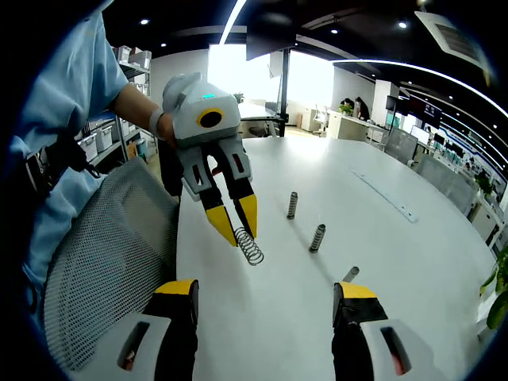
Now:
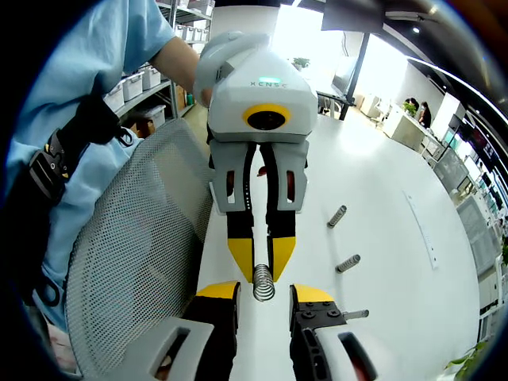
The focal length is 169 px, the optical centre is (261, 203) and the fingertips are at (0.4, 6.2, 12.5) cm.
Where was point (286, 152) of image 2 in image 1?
[227, 142]
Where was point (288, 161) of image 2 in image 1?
[231, 148]
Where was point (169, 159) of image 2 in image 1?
[133, 193]
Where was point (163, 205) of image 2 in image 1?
[133, 236]
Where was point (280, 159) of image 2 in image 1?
[225, 148]
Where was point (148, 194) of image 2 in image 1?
[118, 223]
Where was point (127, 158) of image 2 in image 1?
[97, 186]
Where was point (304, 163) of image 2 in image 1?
[242, 148]
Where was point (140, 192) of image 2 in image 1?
[111, 220]
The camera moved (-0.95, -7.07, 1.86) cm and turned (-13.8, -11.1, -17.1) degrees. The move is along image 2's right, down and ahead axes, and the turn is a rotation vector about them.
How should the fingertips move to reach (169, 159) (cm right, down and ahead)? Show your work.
Same point in image 1: (133, 193)
Lens distortion: too large to triangulate
Depth ≈ 25.7 cm
Right of the camera ≈ -16.2 cm
Down from the camera ≈ -7.7 cm
From the fingertips = (right, down, depth) − fingertips = (-16.2, -7.7, 25.7) − (0.4, 6.2, 12.5) = (-16.6, -13.9, 13.2) cm
Between the fingers? no
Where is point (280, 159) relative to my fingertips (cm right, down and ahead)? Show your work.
Same point in image 1: (225, 148)
Lens distortion: too large to triangulate
Depth ≈ 13.5 cm
Right of the camera = (x − centre x) × depth ÷ focal length = (280 − 261) × 13.5 ÷ 169 = 1.5 cm
Down from the camera = (y − centre y) × depth ÷ focal length = (159 − 203) × 13.5 ÷ 169 = -3.5 cm
From the fingertips = (right, down, depth) − fingertips = (1.5, -3.5, 13.5) − (0.4, 6.2, 12.5) = (1.1, -9.7, 1.0) cm
Between the fingers? no
